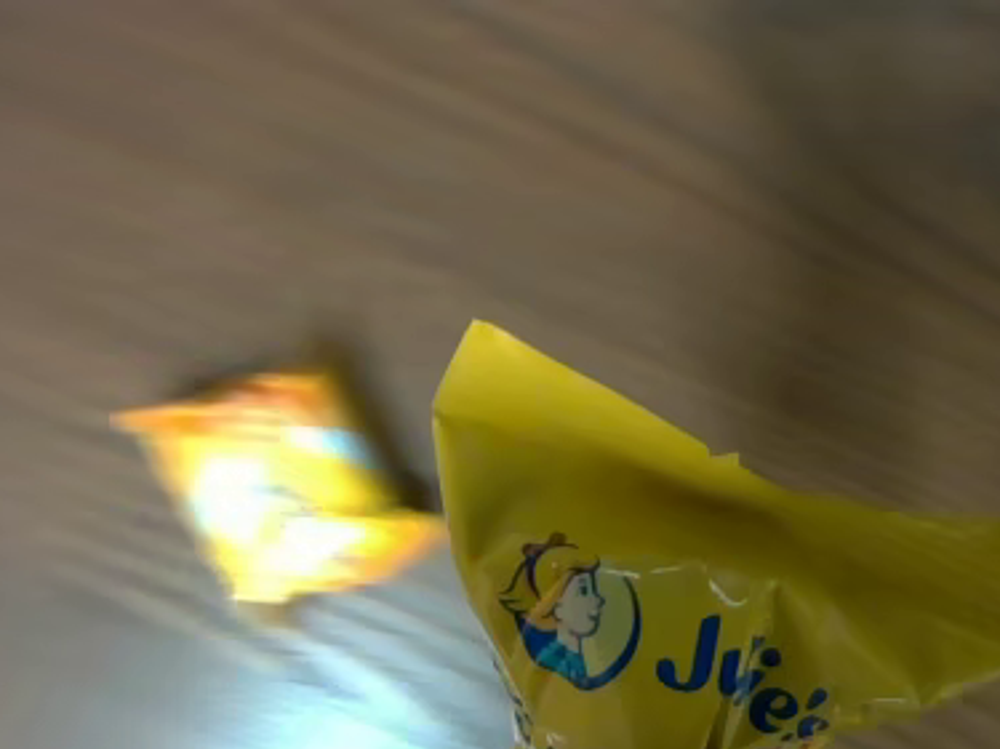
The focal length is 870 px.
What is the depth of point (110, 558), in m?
0.285
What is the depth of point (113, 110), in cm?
27.6
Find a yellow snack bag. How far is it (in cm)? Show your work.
Position in the image: (262, 451)
Edges: (221, 386), (352, 584)
Apparent span = √((352 - 221)² + (584 - 386)²) = 237 px
Physical span ≈ 7.3 cm
Distance from the camera = focal length · physical span / apparent span = 870 · 7.3 / 237 = 26.8 cm
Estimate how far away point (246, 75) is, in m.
0.276
